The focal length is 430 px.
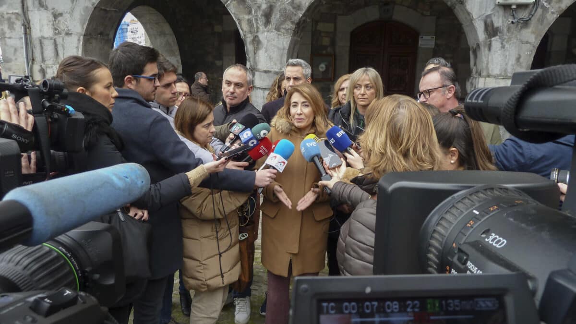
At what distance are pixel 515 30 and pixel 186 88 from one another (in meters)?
3.72

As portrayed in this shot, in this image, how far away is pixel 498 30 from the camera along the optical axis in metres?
4.96

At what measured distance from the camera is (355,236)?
1.69 metres

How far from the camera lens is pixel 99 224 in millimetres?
1008

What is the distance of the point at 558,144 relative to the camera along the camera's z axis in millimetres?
2088

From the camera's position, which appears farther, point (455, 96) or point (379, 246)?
point (455, 96)

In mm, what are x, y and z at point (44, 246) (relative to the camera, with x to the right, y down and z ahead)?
(-496, 173, 884)

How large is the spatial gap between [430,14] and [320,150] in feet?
24.3

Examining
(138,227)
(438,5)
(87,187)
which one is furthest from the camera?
(438,5)

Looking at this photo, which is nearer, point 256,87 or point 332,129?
point 332,129

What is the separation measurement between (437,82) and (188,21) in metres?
8.07

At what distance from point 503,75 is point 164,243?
4.43m

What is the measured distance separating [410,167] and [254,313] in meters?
1.92

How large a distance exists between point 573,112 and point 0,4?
7.73m

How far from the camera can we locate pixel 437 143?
182 cm

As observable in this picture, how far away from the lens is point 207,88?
6.81 m

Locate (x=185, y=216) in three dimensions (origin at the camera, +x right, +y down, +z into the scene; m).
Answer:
(-0.55, 0.30, 2.35)

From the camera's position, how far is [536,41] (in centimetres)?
496

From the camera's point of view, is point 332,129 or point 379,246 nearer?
point 379,246

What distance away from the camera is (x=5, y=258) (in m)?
0.80

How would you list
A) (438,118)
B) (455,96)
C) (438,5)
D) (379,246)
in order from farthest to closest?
(438,5) → (455,96) → (438,118) → (379,246)

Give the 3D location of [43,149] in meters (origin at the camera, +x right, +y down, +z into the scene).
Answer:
(-0.85, -0.05, 1.51)

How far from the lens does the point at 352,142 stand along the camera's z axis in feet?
8.02
